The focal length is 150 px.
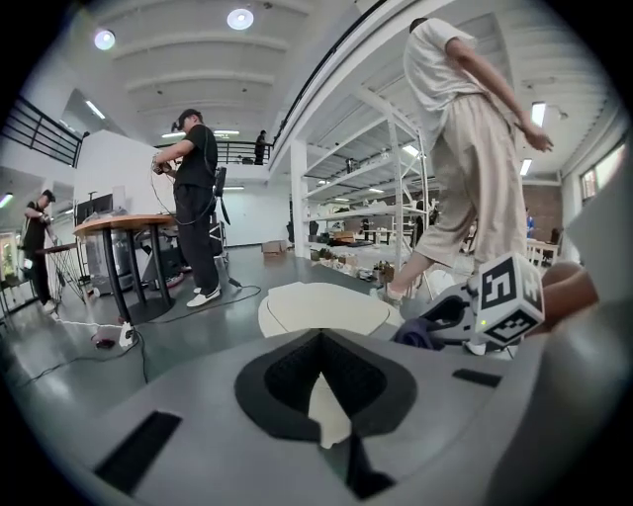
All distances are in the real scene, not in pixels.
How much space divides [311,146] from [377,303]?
3.79 meters

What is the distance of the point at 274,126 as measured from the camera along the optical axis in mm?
4703

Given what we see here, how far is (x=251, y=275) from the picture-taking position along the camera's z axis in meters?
1.90

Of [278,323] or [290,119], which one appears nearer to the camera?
[278,323]

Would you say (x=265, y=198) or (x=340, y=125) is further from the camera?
(x=265, y=198)

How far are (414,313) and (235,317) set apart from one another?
123.4cm

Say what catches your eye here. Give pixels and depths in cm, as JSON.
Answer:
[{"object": "bin lid", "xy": [322, 305], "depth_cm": 28.9}]

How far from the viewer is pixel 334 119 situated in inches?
86.28

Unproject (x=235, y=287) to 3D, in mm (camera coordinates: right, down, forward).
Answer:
(-891, 355, 1485)

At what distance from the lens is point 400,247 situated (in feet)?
3.79

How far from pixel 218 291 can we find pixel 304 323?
131.6cm

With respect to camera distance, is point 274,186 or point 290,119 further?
point 274,186

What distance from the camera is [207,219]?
1.03m

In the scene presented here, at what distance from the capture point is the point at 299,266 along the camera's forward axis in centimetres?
229.2

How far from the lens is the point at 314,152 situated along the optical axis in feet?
10.13

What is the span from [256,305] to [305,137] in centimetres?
300.0

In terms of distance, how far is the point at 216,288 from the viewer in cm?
117.0

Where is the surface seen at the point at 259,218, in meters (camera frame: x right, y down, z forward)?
(-2.262, -1.387, 5.490)
